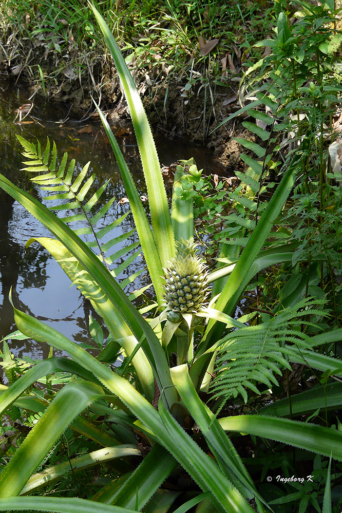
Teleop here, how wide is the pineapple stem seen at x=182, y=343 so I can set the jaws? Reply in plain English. The pineapple stem seen at x=182, y=343 measures 0.1 ft across.
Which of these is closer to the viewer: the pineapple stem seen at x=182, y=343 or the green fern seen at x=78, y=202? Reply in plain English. In this photo, of the pineapple stem seen at x=182, y=343 and the green fern seen at x=78, y=202, the one closer to the camera is the pineapple stem.
